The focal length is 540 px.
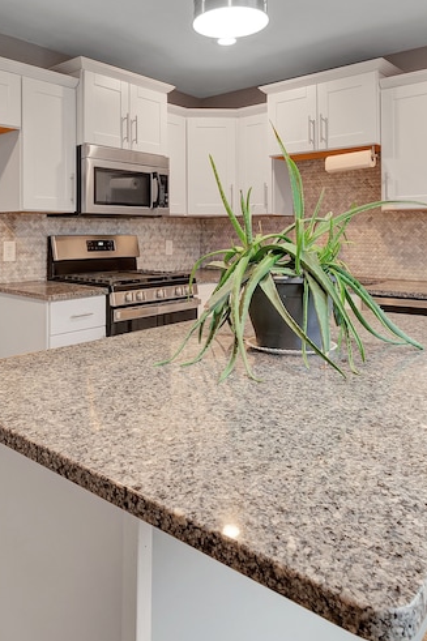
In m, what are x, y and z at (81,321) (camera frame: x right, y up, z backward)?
(-0.73, 0.01, -2.91)

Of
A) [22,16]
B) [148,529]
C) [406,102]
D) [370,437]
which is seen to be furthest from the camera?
[406,102]

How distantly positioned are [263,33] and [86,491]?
3.04 metres

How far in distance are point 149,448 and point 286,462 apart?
175mm

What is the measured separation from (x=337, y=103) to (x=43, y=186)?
1.89 metres

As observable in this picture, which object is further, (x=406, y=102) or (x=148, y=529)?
(x=406, y=102)

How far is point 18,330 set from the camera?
2.90 m

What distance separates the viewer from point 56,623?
820 millimetres

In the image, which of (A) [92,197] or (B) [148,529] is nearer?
(B) [148,529]

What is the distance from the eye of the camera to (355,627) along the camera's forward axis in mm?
452

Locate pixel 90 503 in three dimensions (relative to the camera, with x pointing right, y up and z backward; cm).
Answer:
(-16, -23, -73)

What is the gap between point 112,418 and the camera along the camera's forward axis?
846 mm

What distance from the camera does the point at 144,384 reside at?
40.8 inches

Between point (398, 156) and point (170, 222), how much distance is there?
1.79m

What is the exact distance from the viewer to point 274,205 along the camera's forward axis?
151 inches

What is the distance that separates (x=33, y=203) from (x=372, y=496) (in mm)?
2652

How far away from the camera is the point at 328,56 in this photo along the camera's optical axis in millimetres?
3496

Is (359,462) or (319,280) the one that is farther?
(319,280)

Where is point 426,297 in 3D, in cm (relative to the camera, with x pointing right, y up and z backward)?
(108, 15, -293)

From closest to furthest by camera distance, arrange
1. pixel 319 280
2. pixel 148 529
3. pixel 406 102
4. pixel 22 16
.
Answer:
1. pixel 148 529
2. pixel 319 280
3. pixel 22 16
4. pixel 406 102

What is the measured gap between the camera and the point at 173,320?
3.48 meters

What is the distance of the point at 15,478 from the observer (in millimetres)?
864

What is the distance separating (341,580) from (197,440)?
32cm
